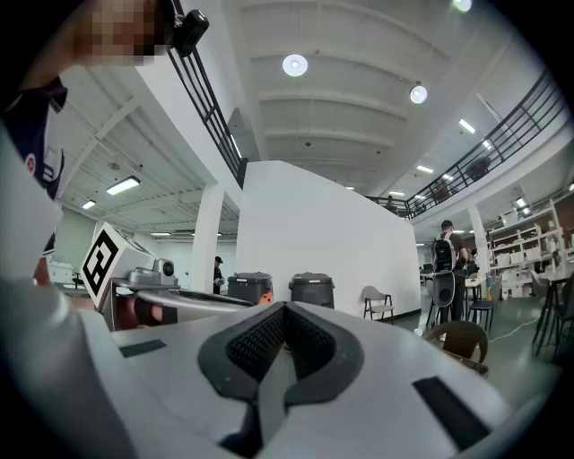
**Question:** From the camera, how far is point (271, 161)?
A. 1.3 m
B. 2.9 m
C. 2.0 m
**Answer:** B. 2.9 m

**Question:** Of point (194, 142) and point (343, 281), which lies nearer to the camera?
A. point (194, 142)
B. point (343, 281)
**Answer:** A. point (194, 142)

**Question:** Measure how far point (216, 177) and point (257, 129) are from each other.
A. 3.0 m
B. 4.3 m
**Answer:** A. 3.0 m

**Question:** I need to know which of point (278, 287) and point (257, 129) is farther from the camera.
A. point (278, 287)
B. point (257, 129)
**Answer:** B. point (257, 129)

